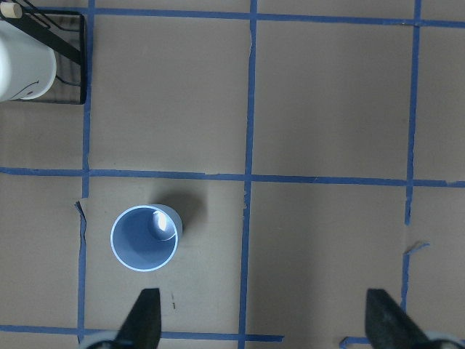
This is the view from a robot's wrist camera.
(1) left or right to line up w/ the cup located at column 147, row 230?
Solution: left
(2) if the hand moves 57 cm straight ahead, does it still fall short of the cup located at column 147, row 230
Solution: no
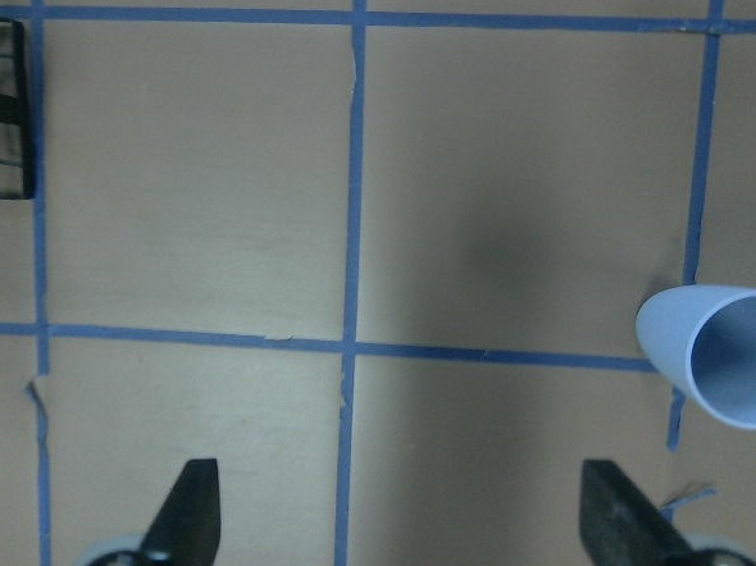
(3) left or right to line up w/ the cup located at column 695, row 329?
Solution: right
(4) if the hand moves 7 cm straight ahead, does it still fall short of the cup located at column 695, row 329
Solution: yes
